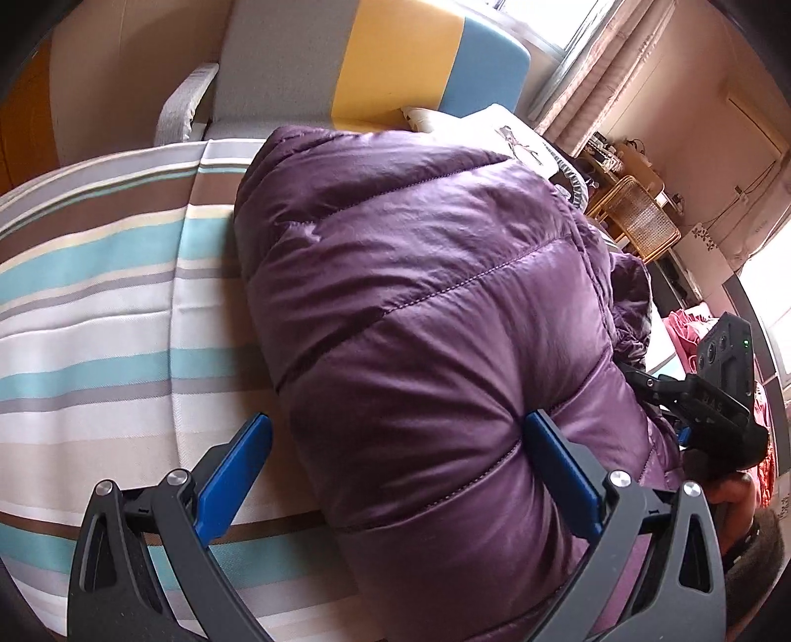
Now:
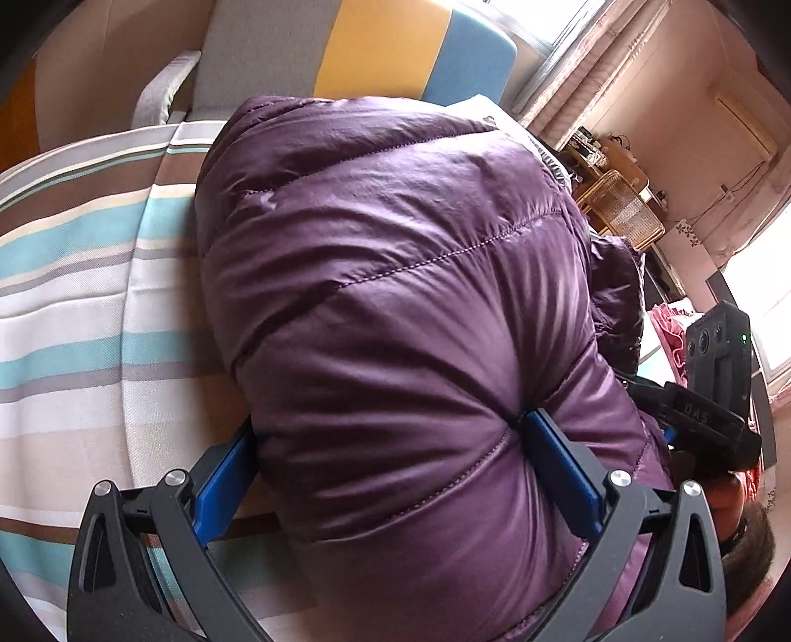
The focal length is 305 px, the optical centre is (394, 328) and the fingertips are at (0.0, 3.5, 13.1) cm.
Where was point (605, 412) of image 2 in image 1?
[615, 416]
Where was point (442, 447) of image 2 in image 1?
[469, 447]
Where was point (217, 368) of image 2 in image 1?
[265, 382]
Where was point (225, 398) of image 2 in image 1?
[270, 409]
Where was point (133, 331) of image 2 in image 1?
[180, 347]
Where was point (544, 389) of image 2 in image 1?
[558, 396]
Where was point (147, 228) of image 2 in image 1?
[186, 248]
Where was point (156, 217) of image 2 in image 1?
[194, 237]
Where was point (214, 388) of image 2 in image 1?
[260, 400]
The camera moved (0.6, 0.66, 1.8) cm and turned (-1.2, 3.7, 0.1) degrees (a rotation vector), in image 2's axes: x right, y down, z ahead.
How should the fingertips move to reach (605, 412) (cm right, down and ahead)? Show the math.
In image 1: (615, 416)
Lens distortion: too large to triangulate
Depth by eye ≈ 11.3 cm
Right of the camera ≈ 9.9 cm
Down from the camera ≈ 3.9 cm
From the fingertips = (right, down, depth) - fingertips = (9.9, 3.9, 11.3) - (0.0, 3.5, 13.1) = (9.9, 0.4, -1.8) cm
Between the fingers? no
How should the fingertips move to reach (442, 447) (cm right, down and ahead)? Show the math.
In image 1: (469, 447)
Lens distortion: small
Without the rotation = (469, 447) rotated by (1.2, -3.7, -0.1) degrees = (448, 438)
Disparity in y = 438 - 447 = -9 px, too small to triangulate
Depth by eye ≈ 8.2 cm
Right of the camera ≈ 1.4 cm
Down from the camera ≈ 3.4 cm
From the fingertips = (right, down, depth) - fingertips = (1.4, 3.4, 8.2) - (0.0, 3.5, 13.1) = (1.4, -0.1, -4.9) cm
Between the fingers? maybe
